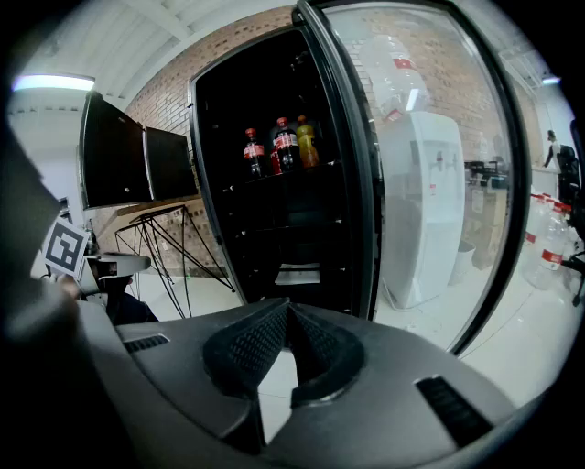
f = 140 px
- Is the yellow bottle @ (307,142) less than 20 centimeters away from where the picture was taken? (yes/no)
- No.
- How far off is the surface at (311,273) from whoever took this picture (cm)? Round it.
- 57 centimeters.
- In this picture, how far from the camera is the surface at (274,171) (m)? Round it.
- 0.42 meters.
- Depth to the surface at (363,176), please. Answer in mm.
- 196 millimeters.
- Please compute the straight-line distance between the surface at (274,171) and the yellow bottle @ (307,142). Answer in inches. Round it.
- 6 inches.
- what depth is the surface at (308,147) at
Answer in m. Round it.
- 0.41 meters.
